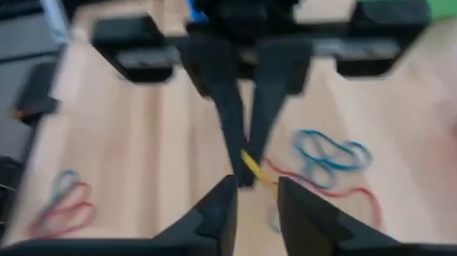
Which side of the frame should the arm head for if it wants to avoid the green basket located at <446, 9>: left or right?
left
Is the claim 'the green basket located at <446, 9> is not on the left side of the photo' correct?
yes
